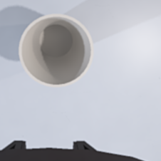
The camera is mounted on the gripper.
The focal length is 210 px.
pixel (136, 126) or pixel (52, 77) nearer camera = Pixel (52, 77)
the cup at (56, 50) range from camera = 30.2 cm
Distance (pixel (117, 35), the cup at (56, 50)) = 9.6 cm
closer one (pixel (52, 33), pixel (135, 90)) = Pixel (52, 33)
